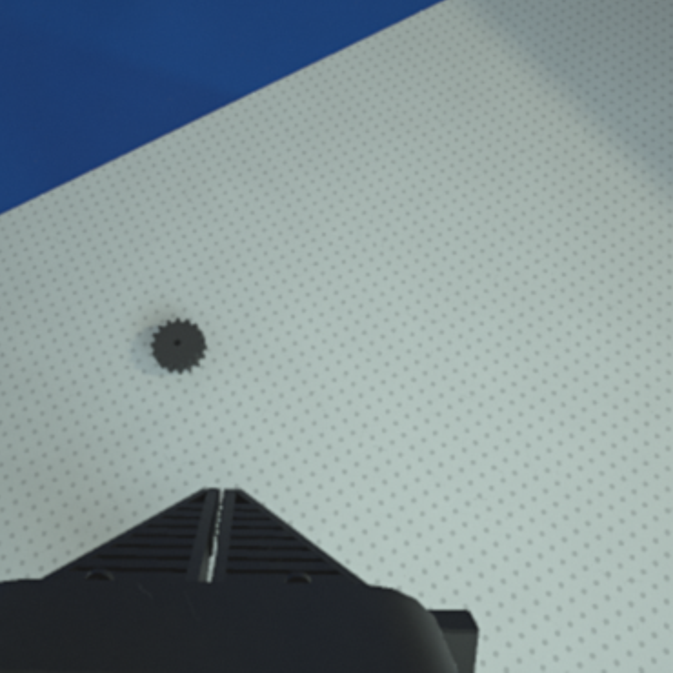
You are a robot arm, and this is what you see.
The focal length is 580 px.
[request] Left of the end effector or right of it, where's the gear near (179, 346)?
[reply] Left!
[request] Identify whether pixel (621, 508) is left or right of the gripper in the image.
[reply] Easy: right.
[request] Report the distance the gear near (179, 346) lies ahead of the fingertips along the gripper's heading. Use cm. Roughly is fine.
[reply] Roughly 31 centimeters.
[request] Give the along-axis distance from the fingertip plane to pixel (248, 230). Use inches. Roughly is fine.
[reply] About 15 inches along the axis.
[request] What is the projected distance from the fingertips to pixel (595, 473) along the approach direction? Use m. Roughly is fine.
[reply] Estimated 0.25 meters.
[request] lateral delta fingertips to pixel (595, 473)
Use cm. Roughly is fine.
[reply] About 26 centimeters to the right.
